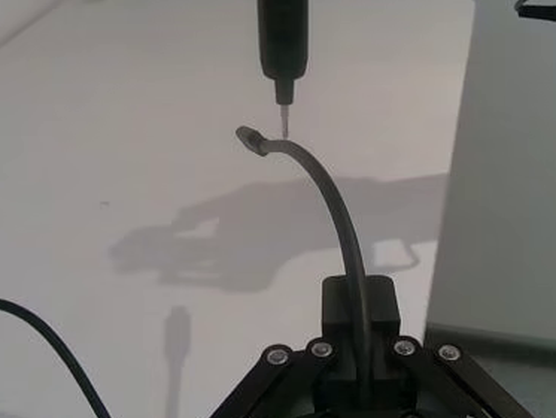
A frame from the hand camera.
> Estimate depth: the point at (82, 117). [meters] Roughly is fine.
0.53 meters
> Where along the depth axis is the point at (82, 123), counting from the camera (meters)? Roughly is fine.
0.52 meters
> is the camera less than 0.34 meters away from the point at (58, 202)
Nope
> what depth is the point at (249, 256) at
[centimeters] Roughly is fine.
37 centimeters
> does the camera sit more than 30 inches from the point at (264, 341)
Nope
